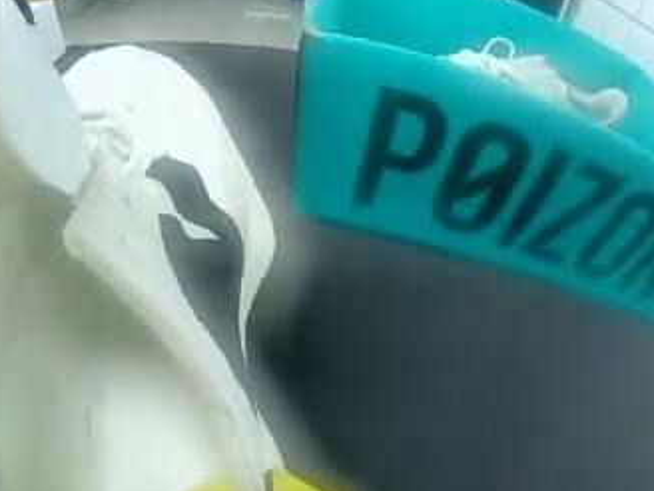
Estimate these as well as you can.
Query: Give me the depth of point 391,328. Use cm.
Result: 28.9
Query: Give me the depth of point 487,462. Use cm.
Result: 23.8
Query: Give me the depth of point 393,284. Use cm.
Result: 31.3
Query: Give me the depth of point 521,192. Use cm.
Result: 27.7
